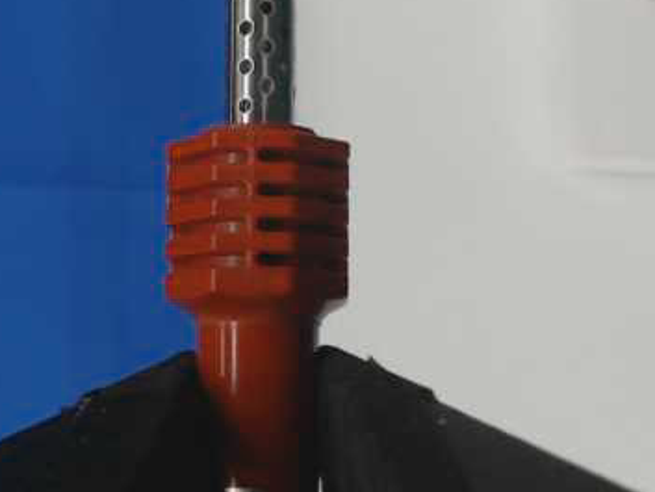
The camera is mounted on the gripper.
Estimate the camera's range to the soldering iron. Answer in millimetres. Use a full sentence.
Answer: The depth of the soldering iron is 152 mm.
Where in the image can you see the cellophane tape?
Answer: I don't see any cellophane tape in this image.
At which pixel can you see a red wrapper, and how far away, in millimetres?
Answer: I can't find the red wrapper in this picture.
